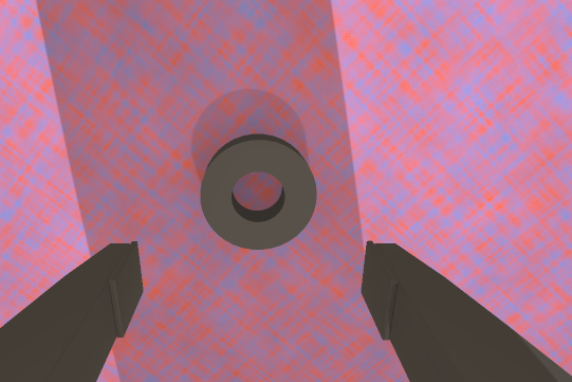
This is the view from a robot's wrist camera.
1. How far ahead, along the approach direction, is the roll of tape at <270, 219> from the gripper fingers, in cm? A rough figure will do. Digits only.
11
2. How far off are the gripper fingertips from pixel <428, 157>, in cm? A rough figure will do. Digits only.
17
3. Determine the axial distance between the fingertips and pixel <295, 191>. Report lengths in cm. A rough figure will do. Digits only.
11
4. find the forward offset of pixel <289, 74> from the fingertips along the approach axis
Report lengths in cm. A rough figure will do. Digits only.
14
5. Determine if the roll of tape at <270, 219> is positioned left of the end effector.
Nope
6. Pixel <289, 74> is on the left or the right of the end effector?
right
